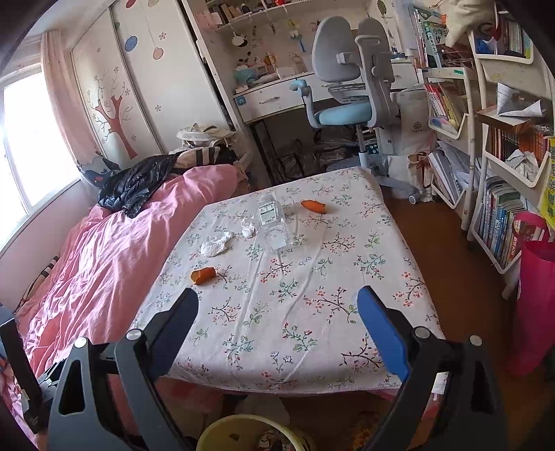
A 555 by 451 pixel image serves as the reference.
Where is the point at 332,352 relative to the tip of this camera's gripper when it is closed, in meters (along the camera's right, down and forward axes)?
(0.059, 0.093, 0.072)

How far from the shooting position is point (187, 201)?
2.234ft

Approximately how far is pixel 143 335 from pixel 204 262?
1.247 ft

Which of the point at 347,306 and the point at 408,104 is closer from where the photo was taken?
the point at 347,306

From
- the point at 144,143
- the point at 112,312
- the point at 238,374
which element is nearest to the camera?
the point at 238,374

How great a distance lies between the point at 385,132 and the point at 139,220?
1.371 metres

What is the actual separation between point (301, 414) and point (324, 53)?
1.232 meters

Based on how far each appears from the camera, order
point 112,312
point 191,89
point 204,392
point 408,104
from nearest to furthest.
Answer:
point 112,312
point 204,392
point 408,104
point 191,89

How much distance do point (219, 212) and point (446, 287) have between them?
83.1cm

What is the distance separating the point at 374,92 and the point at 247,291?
0.803 m

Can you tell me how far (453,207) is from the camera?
27.24 inches

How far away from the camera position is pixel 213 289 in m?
0.355

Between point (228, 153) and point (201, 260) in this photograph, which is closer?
point (201, 260)

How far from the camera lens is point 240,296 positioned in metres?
0.324

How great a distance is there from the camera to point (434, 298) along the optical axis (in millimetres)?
582

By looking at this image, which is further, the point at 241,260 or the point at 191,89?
the point at 191,89

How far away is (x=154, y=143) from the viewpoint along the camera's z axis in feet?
4.324

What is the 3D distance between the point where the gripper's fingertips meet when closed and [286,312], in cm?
15.8

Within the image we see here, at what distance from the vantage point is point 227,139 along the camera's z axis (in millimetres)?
1179

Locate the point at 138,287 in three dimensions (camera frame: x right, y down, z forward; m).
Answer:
(-0.318, 0.125, 0.404)

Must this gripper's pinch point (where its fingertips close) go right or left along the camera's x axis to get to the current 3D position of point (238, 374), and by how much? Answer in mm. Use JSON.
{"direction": "left", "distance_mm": 50}

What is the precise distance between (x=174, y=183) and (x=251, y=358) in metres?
0.814

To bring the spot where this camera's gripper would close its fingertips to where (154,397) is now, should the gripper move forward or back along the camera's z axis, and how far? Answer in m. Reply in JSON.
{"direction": "back", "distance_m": 0.089}

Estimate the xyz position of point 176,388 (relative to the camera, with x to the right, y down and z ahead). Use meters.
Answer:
(-0.231, 0.355, 0.352)

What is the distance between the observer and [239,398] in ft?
1.676

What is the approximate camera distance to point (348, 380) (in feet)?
0.648

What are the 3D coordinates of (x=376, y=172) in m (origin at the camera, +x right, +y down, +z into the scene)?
(0.548, -0.333, 1.056)
